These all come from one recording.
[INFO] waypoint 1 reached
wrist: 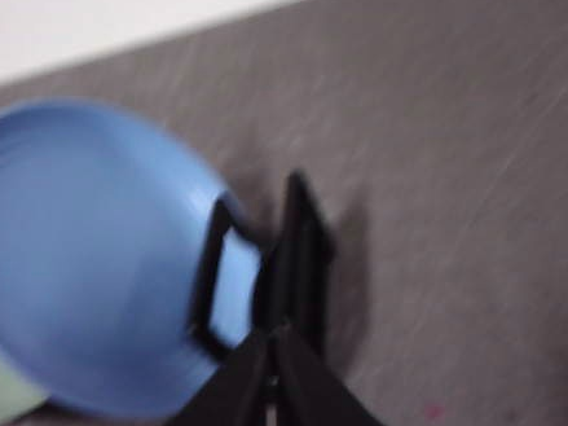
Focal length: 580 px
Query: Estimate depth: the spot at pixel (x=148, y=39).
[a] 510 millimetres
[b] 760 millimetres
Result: b
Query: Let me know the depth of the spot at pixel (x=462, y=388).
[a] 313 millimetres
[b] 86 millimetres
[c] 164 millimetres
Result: a
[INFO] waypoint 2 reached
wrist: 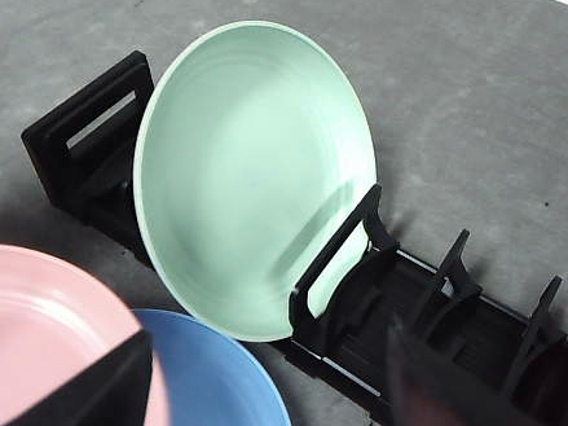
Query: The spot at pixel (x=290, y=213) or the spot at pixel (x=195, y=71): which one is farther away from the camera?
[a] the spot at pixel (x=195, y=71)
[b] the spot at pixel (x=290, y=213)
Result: b
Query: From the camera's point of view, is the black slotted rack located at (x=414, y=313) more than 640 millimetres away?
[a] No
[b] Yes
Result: a
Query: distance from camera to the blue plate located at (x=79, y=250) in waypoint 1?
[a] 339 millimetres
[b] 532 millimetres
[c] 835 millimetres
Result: a
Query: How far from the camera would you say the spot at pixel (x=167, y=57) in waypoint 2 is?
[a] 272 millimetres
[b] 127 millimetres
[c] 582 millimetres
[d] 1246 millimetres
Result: c
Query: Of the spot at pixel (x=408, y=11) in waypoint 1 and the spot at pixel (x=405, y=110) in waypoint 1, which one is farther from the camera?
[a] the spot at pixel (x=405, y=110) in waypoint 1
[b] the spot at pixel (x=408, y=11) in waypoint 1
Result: b
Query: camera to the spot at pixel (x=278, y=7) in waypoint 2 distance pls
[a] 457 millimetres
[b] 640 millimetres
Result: b
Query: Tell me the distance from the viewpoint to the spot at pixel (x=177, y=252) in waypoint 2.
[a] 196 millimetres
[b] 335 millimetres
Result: b
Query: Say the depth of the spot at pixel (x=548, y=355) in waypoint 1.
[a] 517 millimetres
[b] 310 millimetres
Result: b
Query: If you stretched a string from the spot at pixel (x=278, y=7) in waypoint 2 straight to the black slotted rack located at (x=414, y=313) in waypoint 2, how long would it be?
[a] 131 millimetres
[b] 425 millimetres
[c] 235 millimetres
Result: b
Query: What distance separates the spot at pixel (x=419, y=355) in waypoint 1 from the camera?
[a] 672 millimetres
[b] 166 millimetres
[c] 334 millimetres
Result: c
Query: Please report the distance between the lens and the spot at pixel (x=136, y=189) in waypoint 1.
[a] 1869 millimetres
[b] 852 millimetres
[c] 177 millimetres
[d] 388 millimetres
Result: d
